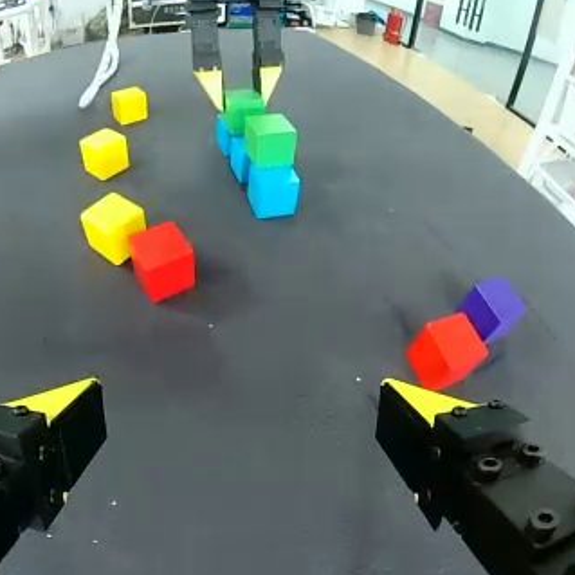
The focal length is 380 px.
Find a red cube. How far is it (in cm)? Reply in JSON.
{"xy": [161, 251], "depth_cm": 20.6}
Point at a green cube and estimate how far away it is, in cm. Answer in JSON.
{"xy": [269, 139], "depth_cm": 25.0}
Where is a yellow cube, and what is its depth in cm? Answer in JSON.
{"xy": [112, 219], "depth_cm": 22.2}
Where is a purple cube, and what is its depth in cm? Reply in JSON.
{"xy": [492, 305], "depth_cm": 19.4}
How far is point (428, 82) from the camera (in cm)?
267.6
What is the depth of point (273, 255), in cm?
24.9
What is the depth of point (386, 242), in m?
0.26
